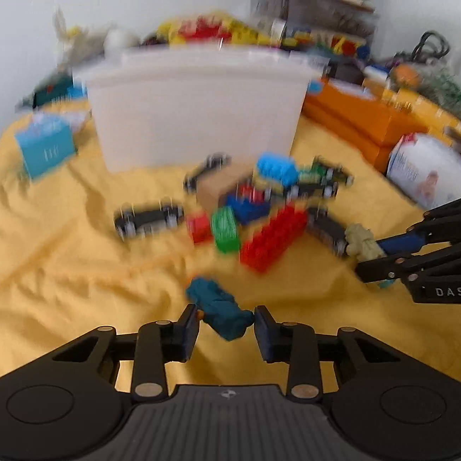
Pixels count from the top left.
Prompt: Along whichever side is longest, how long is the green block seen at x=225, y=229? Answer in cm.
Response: 4.0 cm

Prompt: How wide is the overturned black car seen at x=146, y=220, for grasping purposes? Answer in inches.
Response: 0.9 in

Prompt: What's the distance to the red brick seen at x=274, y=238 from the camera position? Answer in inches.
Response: 8.4 in

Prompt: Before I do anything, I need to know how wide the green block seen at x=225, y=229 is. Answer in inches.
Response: 0.8 in

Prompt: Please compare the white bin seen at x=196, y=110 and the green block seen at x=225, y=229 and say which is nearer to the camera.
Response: the green block

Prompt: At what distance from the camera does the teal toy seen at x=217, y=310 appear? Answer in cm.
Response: 14.2 cm

